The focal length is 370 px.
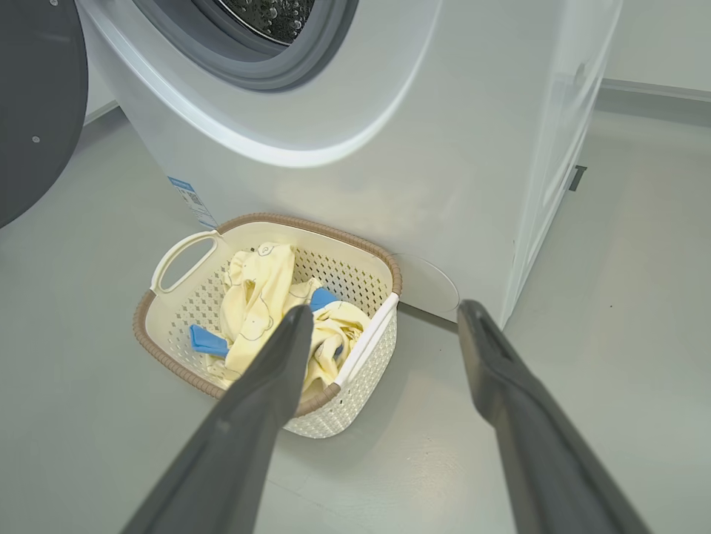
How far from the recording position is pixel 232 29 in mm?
386

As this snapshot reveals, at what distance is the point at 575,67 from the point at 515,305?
1.063 feet

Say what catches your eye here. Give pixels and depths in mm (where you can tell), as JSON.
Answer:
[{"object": "blue label", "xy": [190, 196], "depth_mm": 653}, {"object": "steel drum", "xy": [269, 12]}]

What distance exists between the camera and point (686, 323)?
442 millimetres

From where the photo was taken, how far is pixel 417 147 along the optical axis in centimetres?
30.5

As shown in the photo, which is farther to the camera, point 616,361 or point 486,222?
point 616,361

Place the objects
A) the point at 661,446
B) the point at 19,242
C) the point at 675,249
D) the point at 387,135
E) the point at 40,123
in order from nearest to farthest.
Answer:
the point at 387,135, the point at 661,446, the point at 40,123, the point at 675,249, the point at 19,242

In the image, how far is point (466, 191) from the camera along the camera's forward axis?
30.9 centimetres

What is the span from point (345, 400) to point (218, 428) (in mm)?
305

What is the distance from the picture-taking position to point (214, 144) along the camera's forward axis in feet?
1.577

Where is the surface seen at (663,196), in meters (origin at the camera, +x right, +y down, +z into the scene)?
(0.537, -0.124, 0.593)

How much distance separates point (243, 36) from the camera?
382 mm

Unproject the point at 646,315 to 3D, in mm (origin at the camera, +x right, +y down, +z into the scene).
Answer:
(391, 65, 461)

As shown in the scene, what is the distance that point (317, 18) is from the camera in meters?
0.289

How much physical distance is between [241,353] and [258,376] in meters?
0.400

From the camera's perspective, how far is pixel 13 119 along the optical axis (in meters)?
0.408

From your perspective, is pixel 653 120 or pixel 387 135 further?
pixel 653 120

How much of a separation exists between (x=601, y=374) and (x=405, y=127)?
0.378m
